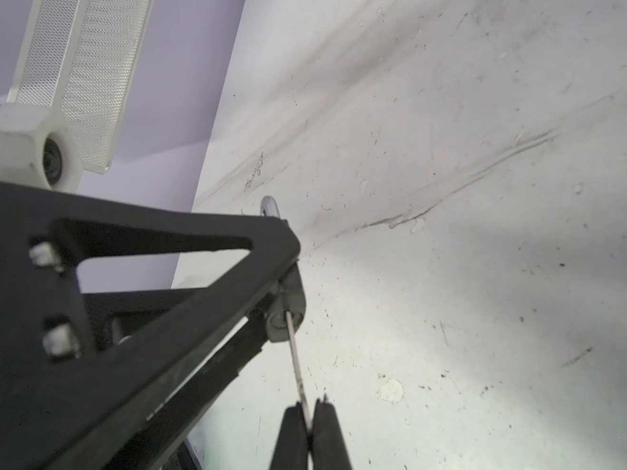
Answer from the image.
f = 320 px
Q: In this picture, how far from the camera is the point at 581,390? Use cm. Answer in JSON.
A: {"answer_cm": 12.9}
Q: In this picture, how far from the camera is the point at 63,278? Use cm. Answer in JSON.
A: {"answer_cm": 6.9}
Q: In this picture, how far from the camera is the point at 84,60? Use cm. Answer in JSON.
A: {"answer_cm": 31.1}
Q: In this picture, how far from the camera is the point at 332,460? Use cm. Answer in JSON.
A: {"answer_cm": 7.0}
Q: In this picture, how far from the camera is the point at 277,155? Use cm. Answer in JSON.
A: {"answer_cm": 34.0}
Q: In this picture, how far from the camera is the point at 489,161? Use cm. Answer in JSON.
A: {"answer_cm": 17.4}
